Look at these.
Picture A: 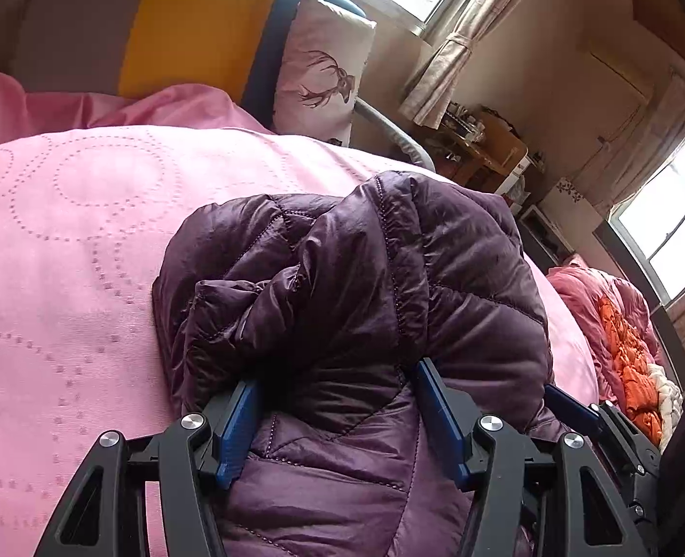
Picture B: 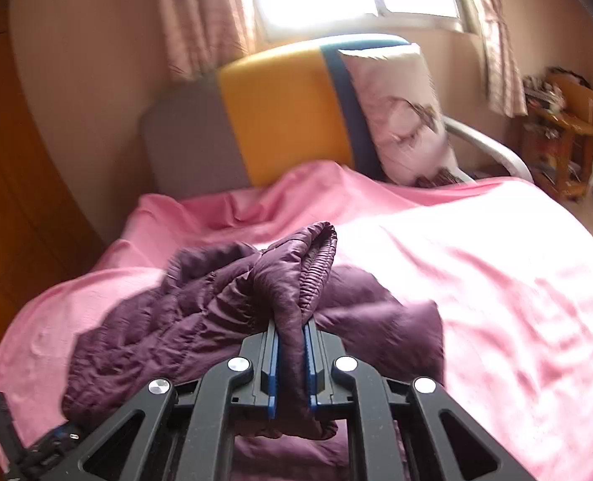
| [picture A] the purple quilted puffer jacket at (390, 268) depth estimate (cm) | 12.0 |
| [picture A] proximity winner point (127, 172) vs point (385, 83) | point (127, 172) |
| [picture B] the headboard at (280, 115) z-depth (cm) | 79.2 |
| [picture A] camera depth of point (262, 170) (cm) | 26.9 |
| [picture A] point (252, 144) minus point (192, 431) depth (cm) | 22.6 |
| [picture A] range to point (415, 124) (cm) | 155.7 |
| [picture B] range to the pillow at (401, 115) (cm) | 69.9 |
